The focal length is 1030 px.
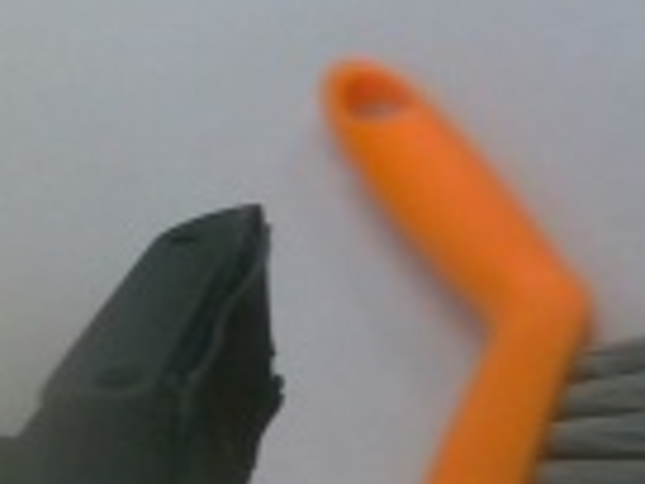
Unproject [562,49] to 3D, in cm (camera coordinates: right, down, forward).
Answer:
(6.4, -5.1, 26.6)

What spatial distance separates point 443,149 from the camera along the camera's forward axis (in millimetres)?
228

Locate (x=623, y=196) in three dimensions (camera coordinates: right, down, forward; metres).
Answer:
(0.066, -0.010, 0.219)

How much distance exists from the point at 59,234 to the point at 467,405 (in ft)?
0.379

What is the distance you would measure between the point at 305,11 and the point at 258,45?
0.021 metres

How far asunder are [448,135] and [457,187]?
0.022 meters

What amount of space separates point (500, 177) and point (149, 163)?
3.53 inches

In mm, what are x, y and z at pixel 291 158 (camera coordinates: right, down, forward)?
(-7, -20, 253)

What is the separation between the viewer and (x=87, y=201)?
25.7 cm

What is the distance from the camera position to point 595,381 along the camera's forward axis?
181 mm

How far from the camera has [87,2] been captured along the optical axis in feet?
1.115

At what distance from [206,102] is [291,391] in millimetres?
109

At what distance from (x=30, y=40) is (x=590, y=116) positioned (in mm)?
179

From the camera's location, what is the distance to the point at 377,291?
0.697 feet

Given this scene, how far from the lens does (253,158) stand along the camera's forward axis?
256mm

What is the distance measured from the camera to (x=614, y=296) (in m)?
0.198

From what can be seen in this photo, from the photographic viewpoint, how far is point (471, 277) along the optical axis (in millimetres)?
202

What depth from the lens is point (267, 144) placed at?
0.853 feet
